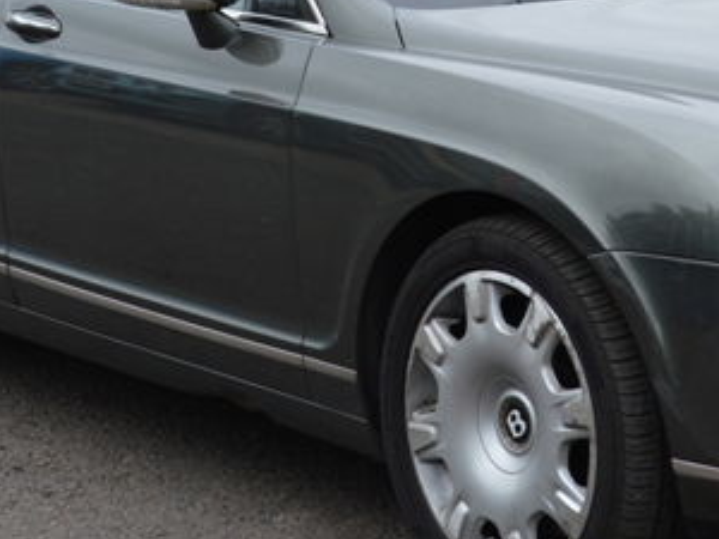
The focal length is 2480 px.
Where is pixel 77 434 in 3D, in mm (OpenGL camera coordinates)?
(-646, -380, -5801)

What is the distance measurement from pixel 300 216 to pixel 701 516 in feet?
3.55

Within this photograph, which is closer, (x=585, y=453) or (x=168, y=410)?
(x=585, y=453)

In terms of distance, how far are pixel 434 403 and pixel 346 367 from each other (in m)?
0.25

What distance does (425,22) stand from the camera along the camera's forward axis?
4660 millimetres

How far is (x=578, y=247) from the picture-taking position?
4141 mm

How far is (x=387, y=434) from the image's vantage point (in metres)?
4.62

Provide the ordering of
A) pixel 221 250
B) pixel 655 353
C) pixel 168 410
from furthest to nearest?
pixel 168 410 → pixel 221 250 → pixel 655 353

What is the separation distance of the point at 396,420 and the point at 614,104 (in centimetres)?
76

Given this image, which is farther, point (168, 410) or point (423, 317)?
point (168, 410)

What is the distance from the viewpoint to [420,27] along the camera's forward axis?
4.65 m

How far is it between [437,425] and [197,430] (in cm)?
142

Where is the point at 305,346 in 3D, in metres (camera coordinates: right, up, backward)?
(-0.10, -0.15, -4.78)

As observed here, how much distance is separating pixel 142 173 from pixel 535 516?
1.27 metres

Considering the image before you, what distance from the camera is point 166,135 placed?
5.03 m

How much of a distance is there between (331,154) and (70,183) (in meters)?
0.91

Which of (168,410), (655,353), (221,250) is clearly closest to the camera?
(655,353)

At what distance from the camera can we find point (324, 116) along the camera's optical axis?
4.66 meters

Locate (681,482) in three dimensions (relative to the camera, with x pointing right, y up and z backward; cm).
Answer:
(53, -35, -404)

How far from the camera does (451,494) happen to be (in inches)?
176

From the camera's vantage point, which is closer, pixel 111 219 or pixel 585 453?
pixel 585 453

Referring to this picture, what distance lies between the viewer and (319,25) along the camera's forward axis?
4790mm

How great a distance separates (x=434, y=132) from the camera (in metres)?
4.42
